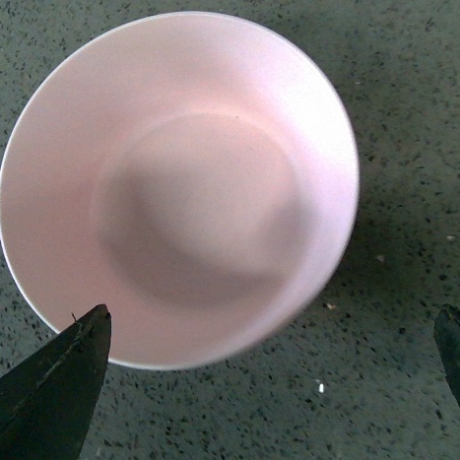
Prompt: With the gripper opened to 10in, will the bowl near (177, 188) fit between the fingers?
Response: Yes

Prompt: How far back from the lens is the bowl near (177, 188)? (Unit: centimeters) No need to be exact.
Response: About 17cm.

